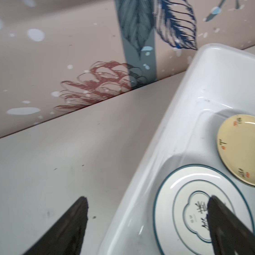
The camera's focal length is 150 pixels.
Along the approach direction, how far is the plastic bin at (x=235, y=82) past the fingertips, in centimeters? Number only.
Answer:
28.8
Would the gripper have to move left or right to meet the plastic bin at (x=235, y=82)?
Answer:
right
